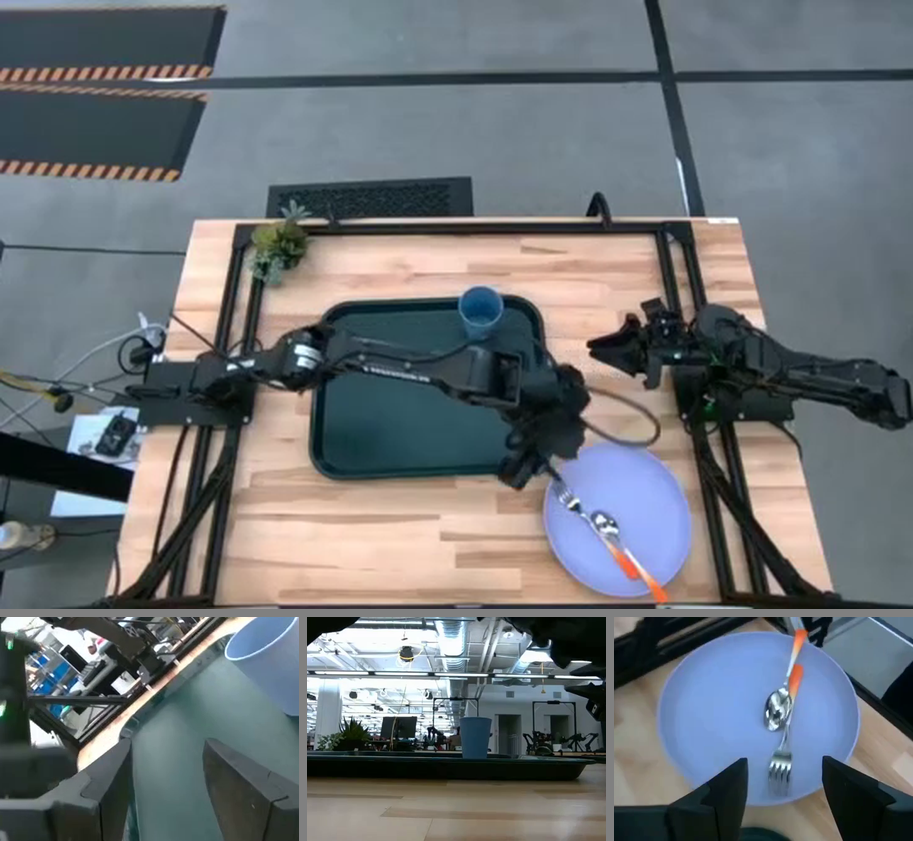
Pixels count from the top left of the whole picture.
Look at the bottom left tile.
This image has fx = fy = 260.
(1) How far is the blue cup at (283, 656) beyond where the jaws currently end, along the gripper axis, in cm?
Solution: 15.4
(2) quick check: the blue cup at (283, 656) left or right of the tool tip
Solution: right
